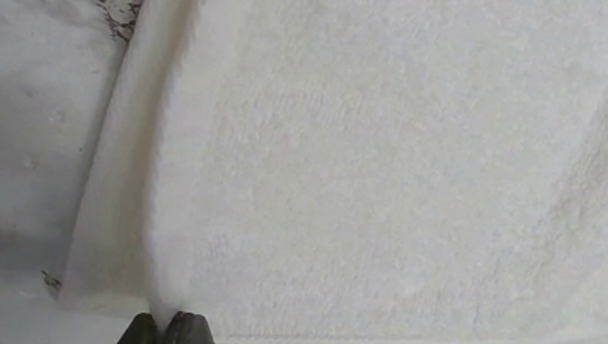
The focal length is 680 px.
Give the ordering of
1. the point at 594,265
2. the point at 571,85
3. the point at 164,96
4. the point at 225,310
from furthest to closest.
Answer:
the point at 594,265
the point at 571,85
the point at 225,310
the point at 164,96

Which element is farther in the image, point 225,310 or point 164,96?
point 225,310

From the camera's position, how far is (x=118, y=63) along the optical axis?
14.4cm

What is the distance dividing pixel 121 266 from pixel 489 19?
0.381 feet

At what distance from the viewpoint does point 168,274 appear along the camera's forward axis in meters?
0.165

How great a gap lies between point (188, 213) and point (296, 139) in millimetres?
33

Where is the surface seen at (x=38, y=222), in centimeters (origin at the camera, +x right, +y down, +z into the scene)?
(-5.9, 1.1, 14.5)

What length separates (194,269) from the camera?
16.9cm

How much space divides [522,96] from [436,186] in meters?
0.036

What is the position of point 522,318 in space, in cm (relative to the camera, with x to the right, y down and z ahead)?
(7.6, 5.2, 24.9)

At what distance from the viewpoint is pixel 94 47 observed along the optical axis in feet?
0.459

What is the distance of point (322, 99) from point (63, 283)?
0.078 m

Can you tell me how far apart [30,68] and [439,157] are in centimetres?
11.6

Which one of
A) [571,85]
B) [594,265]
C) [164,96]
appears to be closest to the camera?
[164,96]

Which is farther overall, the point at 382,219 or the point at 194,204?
the point at 382,219

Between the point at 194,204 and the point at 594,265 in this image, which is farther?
the point at 594,265

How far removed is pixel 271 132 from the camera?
16.8 centimetres

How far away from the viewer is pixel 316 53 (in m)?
0.167

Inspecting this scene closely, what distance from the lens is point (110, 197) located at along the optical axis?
0.152 m

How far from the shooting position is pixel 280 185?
6.86 inches

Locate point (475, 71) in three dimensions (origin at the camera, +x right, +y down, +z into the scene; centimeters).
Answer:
(4.5, -2.7, 19.6)

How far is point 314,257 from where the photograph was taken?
7.42 inches

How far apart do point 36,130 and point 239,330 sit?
0.261 feet
